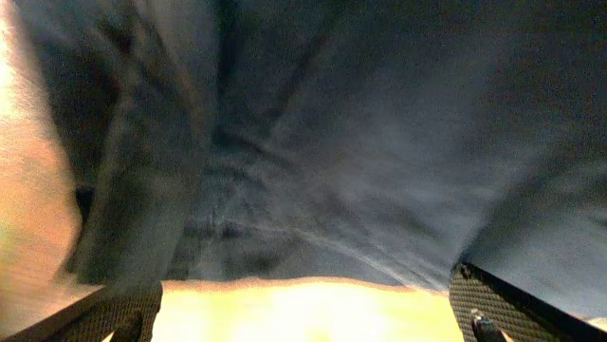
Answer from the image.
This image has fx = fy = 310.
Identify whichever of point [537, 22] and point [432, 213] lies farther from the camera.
point [432, 213]
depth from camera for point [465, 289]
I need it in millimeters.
86 millimetres
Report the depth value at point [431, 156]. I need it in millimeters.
91 millimetres
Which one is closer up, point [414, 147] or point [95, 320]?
point [95, 320]
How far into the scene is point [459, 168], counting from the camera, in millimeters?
94 millimetres
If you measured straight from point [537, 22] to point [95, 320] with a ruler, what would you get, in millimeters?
113 millimetres
